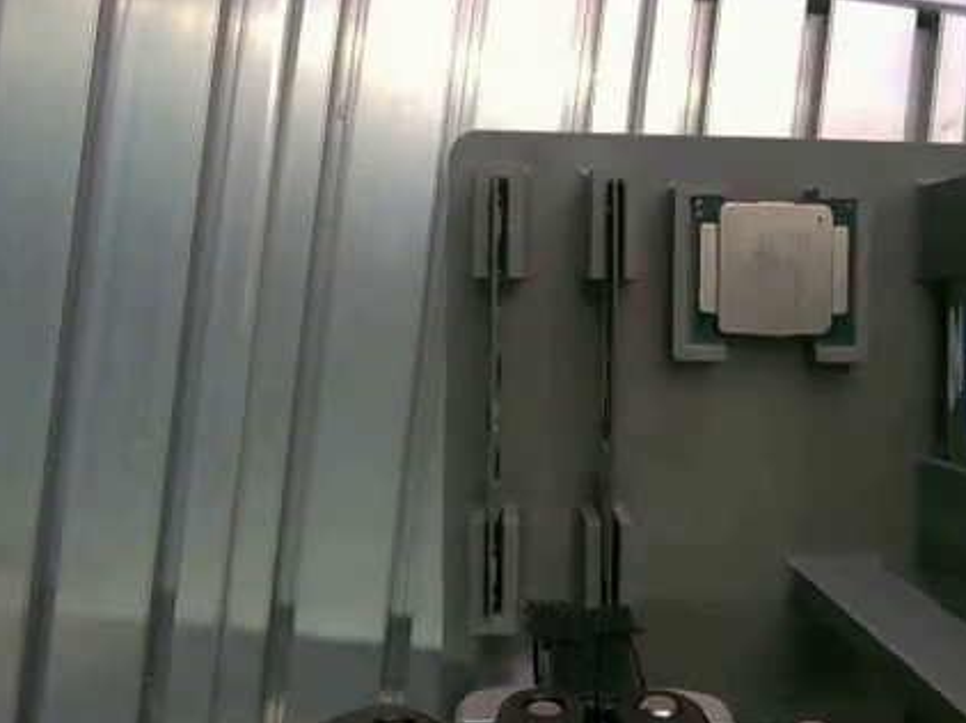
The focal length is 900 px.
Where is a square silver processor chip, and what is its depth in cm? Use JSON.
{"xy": [774, 248], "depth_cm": 28.9}
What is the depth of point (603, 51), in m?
0.309
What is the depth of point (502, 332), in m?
0.296
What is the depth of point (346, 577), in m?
0.303
